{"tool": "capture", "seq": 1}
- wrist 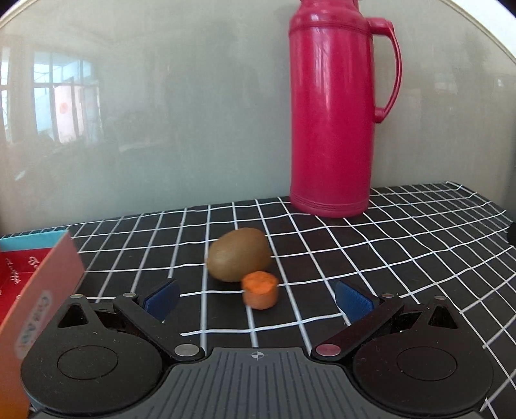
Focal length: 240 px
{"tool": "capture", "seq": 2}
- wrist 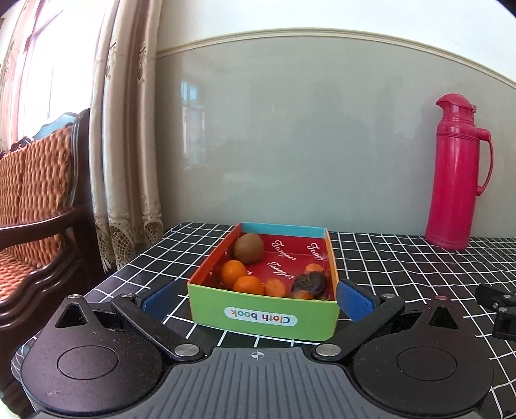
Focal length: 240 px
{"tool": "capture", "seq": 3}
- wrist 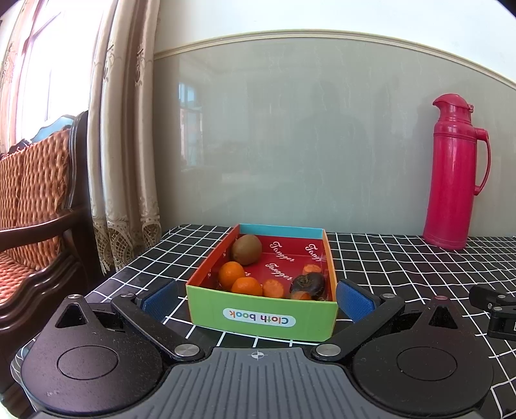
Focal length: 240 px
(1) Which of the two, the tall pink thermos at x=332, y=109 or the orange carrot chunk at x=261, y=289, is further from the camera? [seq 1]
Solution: The tall pink thermos.
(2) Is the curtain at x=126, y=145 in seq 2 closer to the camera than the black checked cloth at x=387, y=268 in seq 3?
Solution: No.
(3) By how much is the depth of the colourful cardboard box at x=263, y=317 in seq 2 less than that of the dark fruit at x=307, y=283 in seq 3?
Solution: 2.8 in.
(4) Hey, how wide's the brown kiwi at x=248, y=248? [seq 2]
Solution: About 2.2 in.
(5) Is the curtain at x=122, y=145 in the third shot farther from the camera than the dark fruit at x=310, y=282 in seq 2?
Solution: Yes.
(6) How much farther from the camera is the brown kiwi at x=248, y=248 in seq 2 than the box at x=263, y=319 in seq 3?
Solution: 6.7 in.
